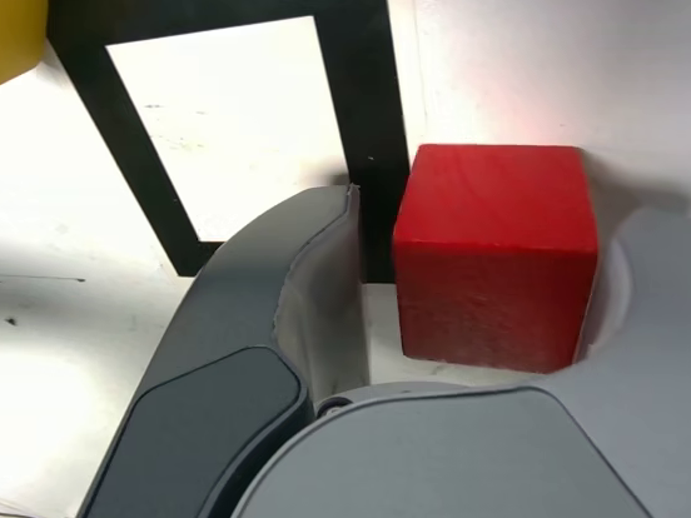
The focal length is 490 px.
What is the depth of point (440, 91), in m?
0.120
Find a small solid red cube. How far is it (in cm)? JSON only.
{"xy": [497, 254], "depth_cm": 9.5}
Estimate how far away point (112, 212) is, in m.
0.177
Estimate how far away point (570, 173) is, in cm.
10.9
